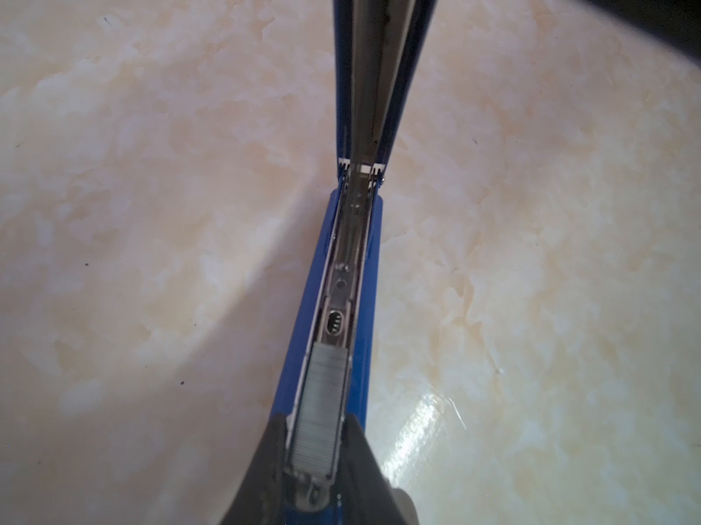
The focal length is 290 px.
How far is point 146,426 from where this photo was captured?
0.394 ft

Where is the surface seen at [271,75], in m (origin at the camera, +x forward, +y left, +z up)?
(0.202, 0.057, 0.123)

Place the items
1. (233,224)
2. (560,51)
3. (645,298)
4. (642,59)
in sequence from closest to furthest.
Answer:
(233,224) < (645,298) < (560,51) < (642,59)

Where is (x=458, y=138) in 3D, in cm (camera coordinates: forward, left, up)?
(23.7, -8.0, 8.8)

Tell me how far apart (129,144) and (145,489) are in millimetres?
165

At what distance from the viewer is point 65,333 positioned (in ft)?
0.392

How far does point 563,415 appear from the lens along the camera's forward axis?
7.48 inches

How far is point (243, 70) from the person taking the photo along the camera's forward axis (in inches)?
7.71

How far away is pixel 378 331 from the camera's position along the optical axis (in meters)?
0.169

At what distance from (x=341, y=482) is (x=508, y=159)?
0.813 feet

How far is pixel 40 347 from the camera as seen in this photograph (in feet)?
0.377

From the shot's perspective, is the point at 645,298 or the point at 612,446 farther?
the point at 645,298

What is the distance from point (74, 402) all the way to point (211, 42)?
21.9 cm

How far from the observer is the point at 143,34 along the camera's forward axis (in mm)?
180

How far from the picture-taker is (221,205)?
16.2 centimetres

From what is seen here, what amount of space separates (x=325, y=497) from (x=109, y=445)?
0.111m

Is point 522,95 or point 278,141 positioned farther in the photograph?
point 522,95
